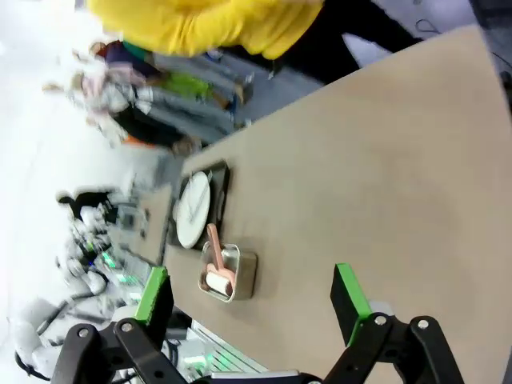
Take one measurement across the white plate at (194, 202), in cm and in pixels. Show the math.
Physical size ≈ 26.3 cm
Opposite edges: (185, 247), (201, 172)
Size in the image = √((201 - 185)² + (247 - 172)²) = 77 px
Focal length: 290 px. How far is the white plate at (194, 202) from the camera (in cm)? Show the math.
Depth = focal length × physical size / size in the image = 290 × 26.3 / 77 = 99.1 cm
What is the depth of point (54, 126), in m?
2.925
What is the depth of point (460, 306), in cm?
27.2
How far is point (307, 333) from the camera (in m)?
0.462
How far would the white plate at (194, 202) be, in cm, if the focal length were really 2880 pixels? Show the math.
Depth = focal length × physical size / size in the image = 2880 × 26.3 / 77 = 983.7 cm
